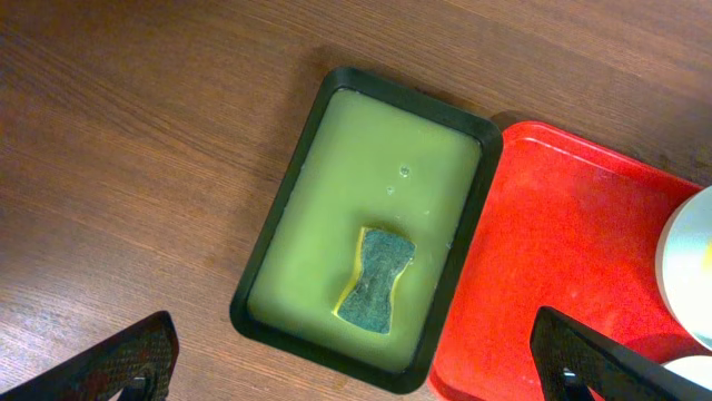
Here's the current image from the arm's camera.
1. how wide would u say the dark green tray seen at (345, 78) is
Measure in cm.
It's about 19.1 cm across.
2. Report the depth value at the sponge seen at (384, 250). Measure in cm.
About 35.2 cm.
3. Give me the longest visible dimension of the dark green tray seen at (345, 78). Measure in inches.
It's about 11.0 in long.
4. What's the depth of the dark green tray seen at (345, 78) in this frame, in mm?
Its depth is about 366 mm.
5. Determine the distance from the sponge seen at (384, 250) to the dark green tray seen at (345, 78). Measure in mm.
176 mm or so.
